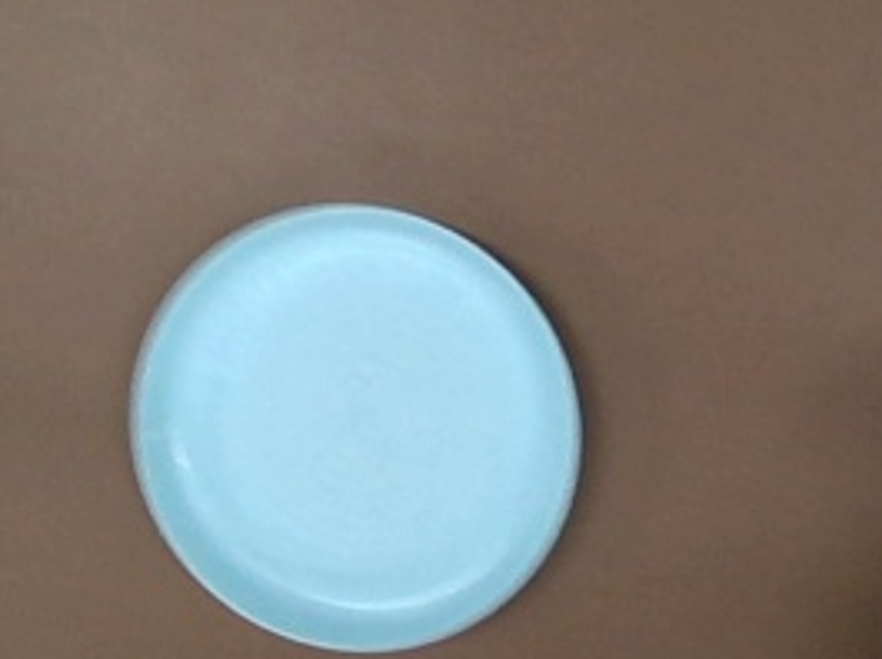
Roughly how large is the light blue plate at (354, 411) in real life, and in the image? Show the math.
Real size ≈ 18.8 cm
Edges: (131, 429), (577, 429)
Size in the image = 577 - 131 = 446 px
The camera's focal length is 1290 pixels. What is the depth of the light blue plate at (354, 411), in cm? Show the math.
Depth = focal length * real size / size in the image = 1290 * 18.8 / 446 = 54.4 cm
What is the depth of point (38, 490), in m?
0.571
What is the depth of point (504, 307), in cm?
52.7
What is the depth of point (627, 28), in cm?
51.7
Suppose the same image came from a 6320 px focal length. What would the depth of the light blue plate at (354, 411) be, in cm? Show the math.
Depth = focal length * real size / size in the image = 6320 * 18.8 / 446 = 266.4 cm
